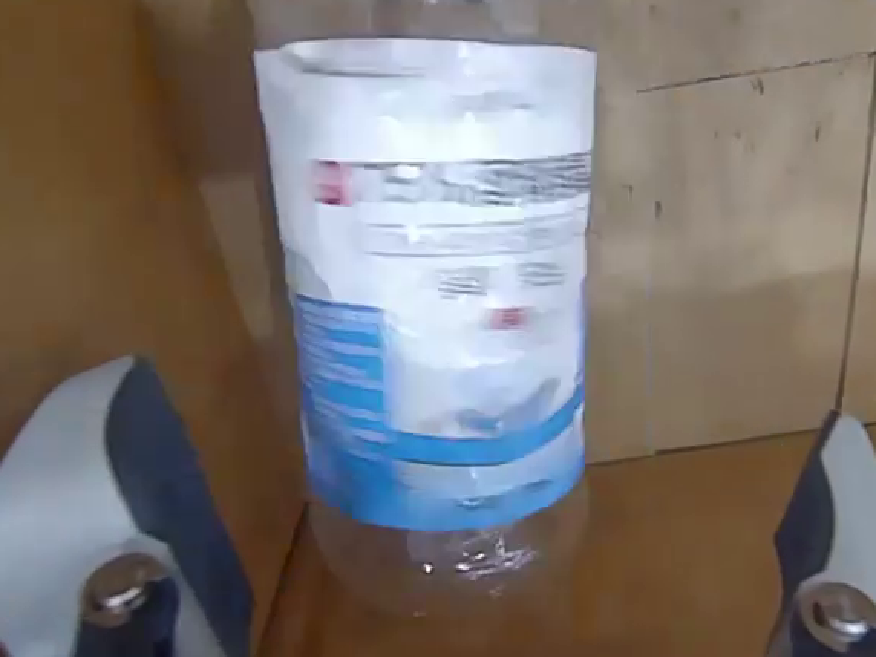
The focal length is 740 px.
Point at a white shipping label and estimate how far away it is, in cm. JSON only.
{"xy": [432, 169], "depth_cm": 12.9}
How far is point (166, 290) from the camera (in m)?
0.169
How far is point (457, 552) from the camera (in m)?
0.163
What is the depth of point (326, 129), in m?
0.129
